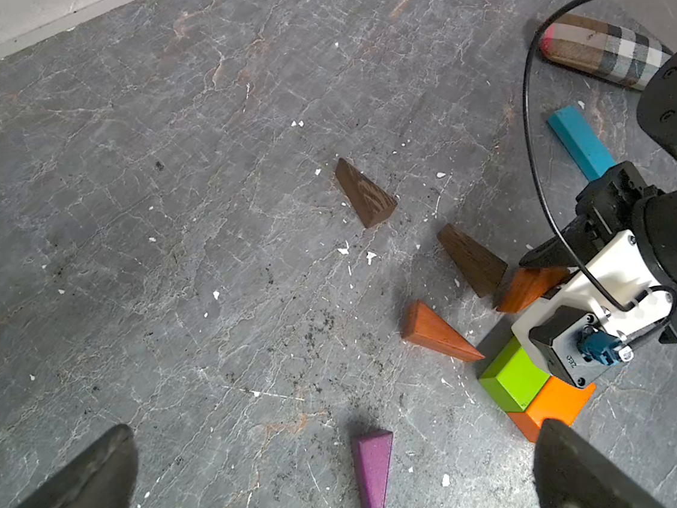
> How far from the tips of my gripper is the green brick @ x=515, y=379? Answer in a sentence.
It measures 255 millimeters.
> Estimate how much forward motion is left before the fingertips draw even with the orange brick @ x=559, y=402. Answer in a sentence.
The orange brick @ x=559, y=402 is 150 millimeters ahead.
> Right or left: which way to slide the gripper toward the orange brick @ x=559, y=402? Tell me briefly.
The orange brick @ x=559, y=402? right.
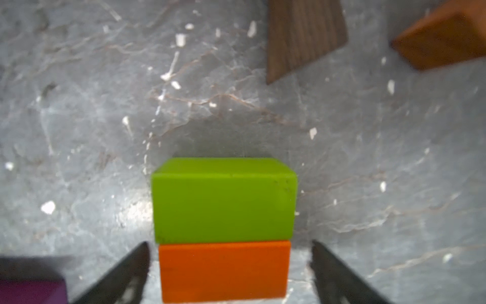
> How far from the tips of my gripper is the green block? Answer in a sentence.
It measures 41 millimeters.
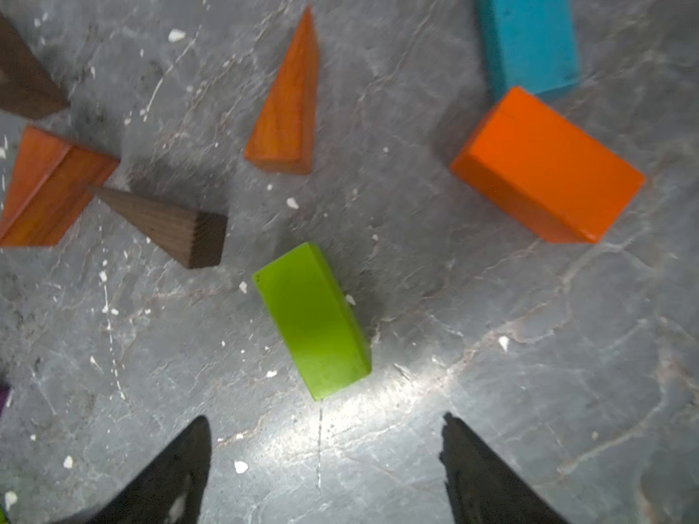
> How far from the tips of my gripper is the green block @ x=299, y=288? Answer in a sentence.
It measures 55 millimeters.
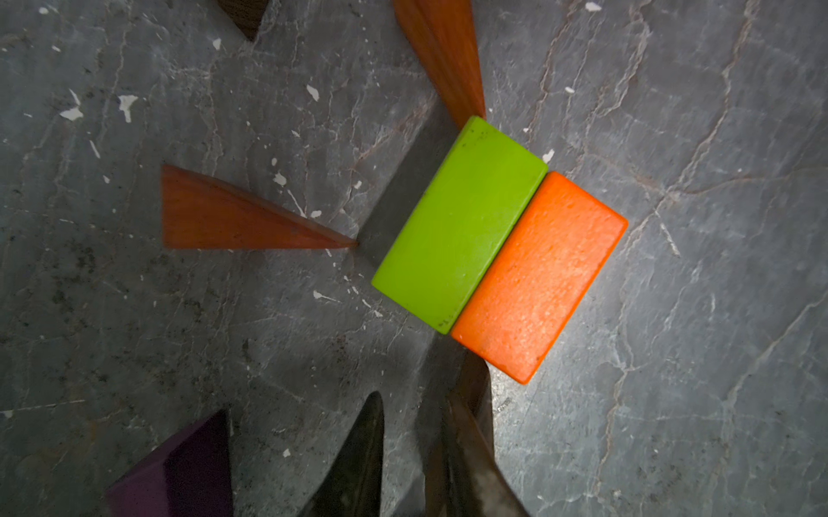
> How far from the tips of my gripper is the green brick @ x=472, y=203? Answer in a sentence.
It measures 66 millimeters.
